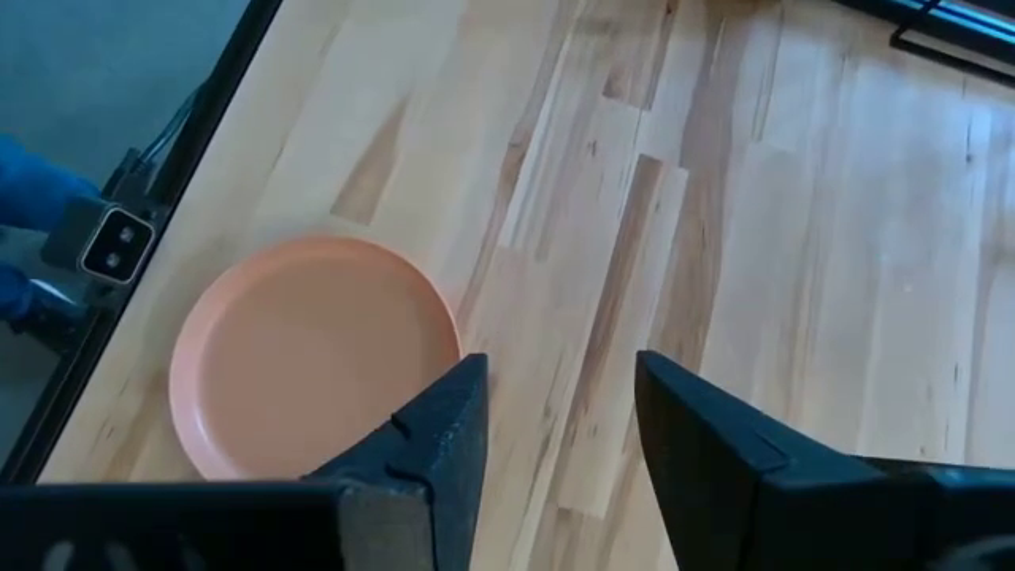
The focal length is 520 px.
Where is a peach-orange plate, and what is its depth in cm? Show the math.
Position in the image: (319, 340)
Edge pixels: (178, 432), (419, 271)
Span in the image = sqrt((419 - 178)**2 + (432 - 271)**2) = 290 px
Physical span ~ 18.5 cm
Distance from the camera = focal length * physical span / span in the image = 520 * 18.5 / 290 = 33.2 cm
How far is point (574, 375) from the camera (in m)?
0.378
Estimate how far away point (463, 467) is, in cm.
7.5
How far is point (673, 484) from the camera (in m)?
0.086
